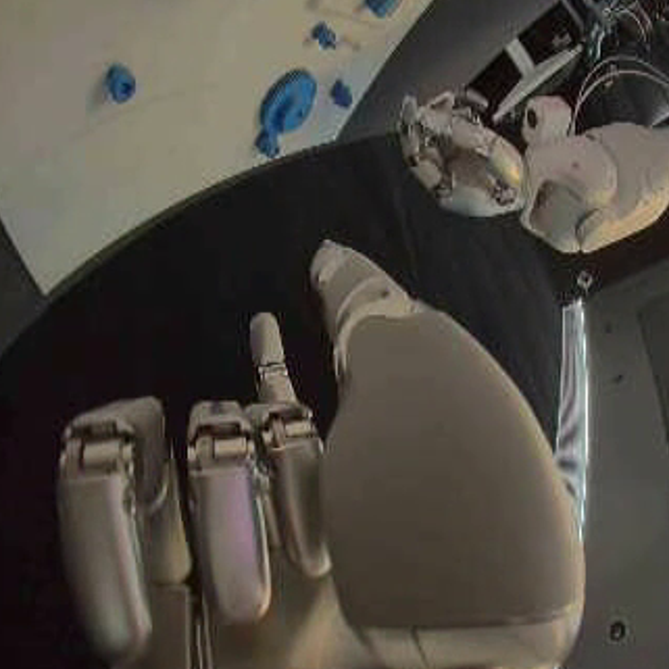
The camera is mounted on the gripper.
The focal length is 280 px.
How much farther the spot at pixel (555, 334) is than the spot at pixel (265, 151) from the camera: 5.1 ft.
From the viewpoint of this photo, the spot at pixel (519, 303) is 5.0 ft away.
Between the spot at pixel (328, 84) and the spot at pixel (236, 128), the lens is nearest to the spot at pixel (236, 128).
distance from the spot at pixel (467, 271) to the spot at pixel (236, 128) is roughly 4.0 ft
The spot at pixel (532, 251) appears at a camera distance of 6.5 ft.
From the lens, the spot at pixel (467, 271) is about 4.0 ft away.
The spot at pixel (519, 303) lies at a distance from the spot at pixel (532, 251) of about 2.7 ft.
